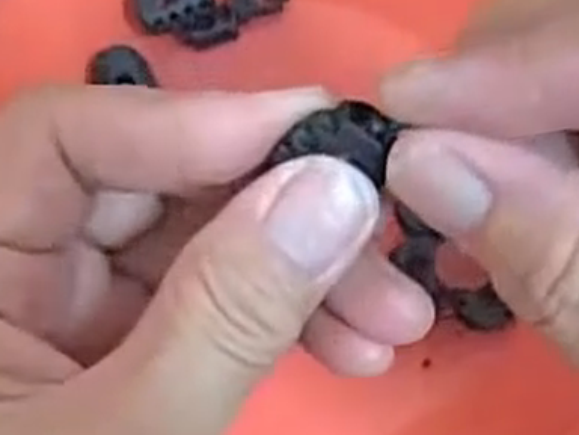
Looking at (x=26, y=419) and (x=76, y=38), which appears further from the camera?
(x=76, y=38)

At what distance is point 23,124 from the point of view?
18.8 centimetres

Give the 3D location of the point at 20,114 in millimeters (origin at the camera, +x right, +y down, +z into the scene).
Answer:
(-43, -17, 188)

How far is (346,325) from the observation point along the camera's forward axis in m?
0.21

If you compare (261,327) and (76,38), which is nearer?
(261,327)

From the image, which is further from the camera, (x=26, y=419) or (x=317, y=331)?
(x=317, y=331)

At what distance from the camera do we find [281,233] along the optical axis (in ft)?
0.62

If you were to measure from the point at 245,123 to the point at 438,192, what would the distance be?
34 mm

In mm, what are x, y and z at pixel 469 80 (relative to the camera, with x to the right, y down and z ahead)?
(26, -20, 175)

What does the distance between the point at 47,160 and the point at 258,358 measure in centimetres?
4.6

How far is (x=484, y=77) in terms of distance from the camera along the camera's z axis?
0.569 feet

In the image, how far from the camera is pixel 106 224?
21.3 centimetres

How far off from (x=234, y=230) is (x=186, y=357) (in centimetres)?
2.2

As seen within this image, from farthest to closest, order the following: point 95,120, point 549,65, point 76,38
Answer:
point 76,38, point 95,120, point 549,65

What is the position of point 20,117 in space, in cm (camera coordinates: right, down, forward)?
(-4.3, -1.6, 18.8)

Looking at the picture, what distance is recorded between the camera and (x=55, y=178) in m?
0.19

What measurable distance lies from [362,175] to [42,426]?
0.209 ft

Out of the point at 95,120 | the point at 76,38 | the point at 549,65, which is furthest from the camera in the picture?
the point at 76,38

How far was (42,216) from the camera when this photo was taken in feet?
0.62

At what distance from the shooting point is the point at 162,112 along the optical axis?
19.0 centimetres

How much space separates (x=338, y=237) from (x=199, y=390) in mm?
34

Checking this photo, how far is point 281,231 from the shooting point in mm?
189

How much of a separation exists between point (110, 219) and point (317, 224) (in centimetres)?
4.4
